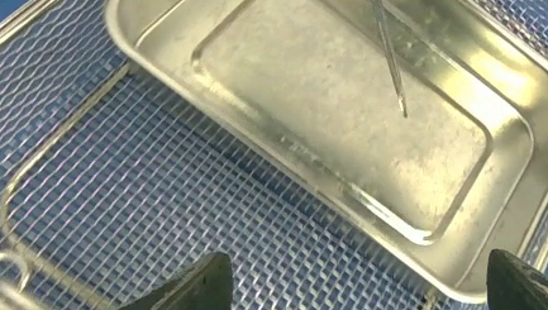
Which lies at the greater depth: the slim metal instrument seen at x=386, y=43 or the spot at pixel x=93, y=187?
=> The slim metal instrument seen at x=386, y=43
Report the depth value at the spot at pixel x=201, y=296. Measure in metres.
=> Around 0.122 m
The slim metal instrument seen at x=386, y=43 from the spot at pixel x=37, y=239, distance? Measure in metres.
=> Around 0.223 m
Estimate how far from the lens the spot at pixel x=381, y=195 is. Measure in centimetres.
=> Around 30.6 cm
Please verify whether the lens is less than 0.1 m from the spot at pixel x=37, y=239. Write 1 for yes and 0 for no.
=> 0
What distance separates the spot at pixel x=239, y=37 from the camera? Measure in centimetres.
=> Around 32.8 cm
